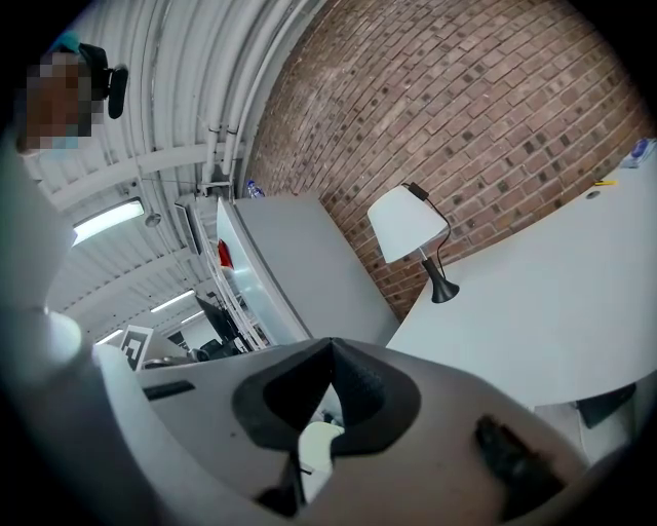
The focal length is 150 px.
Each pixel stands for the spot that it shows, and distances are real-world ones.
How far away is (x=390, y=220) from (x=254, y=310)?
822 mm

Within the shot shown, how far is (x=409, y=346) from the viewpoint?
35.3cm

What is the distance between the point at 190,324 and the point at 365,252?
17.029 feet

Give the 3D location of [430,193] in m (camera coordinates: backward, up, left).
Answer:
(-0.582, 0.303, -0.437)

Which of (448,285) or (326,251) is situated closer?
(448,285)

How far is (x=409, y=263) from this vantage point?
2.537 ft

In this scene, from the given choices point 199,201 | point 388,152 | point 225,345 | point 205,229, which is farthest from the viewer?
point 225,345

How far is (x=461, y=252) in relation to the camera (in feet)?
1.891

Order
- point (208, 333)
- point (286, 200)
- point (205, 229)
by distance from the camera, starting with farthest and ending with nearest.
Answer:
point (208, 333)
point (205, 229)
point (286, 200)

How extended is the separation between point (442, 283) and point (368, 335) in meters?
0.428

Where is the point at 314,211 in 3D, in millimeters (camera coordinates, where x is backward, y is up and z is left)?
(-866, 297, 93)

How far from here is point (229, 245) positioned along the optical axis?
648 mm

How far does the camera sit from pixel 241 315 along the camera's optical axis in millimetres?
927

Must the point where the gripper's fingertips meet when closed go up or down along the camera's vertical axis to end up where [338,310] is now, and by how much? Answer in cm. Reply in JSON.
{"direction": "down", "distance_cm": 15.8}

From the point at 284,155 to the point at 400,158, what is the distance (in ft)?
3.010

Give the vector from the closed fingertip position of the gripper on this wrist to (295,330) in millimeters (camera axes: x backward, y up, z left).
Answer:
(-423, -191, 122)

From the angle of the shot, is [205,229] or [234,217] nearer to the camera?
[234,217]

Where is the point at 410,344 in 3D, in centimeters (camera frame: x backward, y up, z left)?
(-35.6, -21.5, -20.8)

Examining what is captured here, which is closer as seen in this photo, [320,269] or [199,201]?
[320,269]

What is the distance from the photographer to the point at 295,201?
81.2cm

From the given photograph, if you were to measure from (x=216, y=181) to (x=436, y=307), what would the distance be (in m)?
2.264

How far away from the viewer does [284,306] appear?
54.5cm

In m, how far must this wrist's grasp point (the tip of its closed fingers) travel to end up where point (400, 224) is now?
0.370

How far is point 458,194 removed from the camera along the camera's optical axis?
1.660ft

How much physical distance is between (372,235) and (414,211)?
0.489 metres

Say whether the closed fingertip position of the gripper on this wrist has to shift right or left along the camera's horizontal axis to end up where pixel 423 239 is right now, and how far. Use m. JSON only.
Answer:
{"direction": "right", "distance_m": 0.236}

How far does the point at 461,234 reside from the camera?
0.554 m
